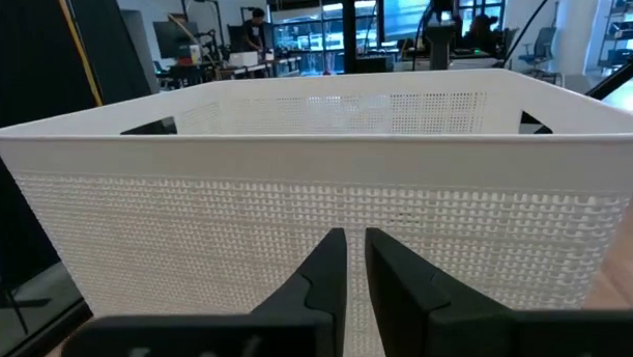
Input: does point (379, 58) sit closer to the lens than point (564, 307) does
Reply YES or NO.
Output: NO
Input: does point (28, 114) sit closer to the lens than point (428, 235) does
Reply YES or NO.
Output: NO
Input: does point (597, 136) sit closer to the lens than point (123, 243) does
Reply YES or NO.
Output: YES
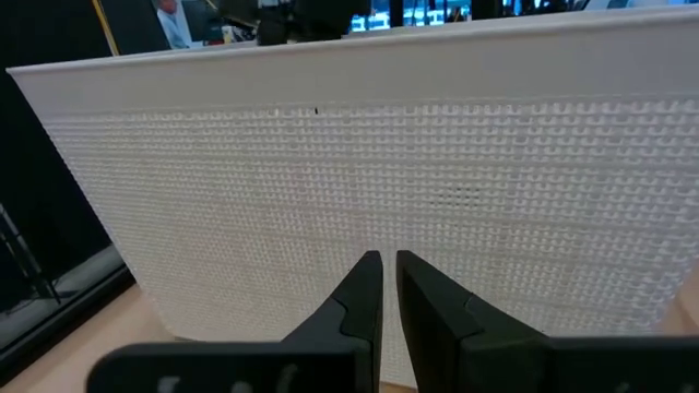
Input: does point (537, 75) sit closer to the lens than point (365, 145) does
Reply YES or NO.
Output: YES
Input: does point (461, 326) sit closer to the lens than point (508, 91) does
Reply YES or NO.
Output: YES
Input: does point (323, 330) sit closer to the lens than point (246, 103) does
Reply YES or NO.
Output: YES
